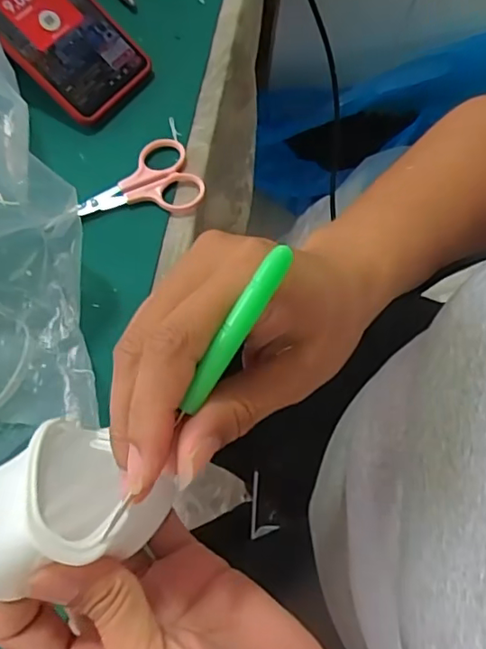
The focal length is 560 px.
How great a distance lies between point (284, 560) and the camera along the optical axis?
55.9 cm

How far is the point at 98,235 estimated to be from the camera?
383 mm

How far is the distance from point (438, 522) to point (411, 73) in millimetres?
1023

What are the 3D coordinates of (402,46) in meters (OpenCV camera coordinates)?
(0.365, -0.636, 1.247)

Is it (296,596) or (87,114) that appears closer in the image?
(87,114)

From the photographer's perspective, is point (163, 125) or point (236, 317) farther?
point (163, 125)

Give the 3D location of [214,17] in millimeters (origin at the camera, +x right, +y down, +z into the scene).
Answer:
(-25, -260, 458)

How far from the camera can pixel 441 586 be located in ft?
0.700

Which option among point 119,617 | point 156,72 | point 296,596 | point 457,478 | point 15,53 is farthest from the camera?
point 296,596

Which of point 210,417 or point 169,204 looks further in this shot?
point 169,204

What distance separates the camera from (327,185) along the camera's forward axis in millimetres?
1108

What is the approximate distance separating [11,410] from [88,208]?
0.143m

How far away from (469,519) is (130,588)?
0.407 ft

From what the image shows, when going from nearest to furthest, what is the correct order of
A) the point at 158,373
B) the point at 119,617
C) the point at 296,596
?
the point at 158,373 < the point at 119,617 < the point at 296,596

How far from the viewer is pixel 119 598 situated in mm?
199

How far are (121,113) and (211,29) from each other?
119mm

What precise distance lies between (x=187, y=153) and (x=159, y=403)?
0.278 metres

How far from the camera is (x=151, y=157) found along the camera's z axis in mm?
403

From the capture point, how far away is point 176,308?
0.185 meters

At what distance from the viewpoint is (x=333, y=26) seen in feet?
3.701

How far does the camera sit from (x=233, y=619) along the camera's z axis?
21.6 centimetres

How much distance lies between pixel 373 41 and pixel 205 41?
0.902 m

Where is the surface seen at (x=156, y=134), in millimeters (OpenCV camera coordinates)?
(-66, -143, 413)
